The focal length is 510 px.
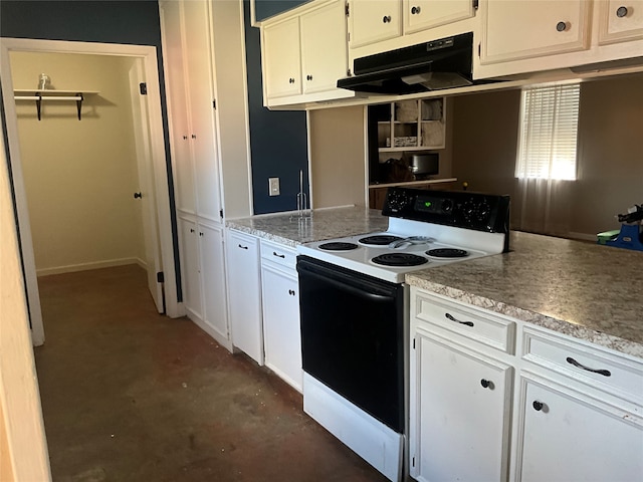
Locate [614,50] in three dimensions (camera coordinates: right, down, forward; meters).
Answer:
(0.91, -0.59, 1.60)

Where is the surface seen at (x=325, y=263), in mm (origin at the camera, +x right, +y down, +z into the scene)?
(16, 103, 2318)

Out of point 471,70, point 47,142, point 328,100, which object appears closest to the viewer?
point 471,70

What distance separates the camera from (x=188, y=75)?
3.62m

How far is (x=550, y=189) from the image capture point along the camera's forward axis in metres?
6.46

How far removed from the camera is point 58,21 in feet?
11.5

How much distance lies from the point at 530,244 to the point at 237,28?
7.21 ft

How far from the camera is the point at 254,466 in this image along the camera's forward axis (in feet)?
7.51

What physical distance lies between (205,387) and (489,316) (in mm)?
1973

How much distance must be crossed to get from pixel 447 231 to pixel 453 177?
13.0 feet

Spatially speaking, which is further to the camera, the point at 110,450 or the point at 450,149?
the point at 450,149

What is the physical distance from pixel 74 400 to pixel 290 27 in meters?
2.48

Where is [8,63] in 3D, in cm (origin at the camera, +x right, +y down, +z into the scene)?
(-208, -118, 340)

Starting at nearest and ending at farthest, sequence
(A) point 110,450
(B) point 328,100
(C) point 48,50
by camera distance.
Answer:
(A) point 110,450 → (B) point 328,100 → (C) point 48,50

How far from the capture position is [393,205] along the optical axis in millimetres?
2613

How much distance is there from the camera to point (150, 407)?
283cm

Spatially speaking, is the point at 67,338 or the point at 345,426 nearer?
the point at 345,426

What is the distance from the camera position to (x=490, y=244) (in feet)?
7.14

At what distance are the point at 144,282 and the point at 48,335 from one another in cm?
143

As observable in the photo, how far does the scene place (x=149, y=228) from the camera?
4520 mm

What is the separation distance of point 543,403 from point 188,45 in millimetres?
3145

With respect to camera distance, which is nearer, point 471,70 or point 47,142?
point 471,70

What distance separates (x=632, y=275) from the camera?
1777mm
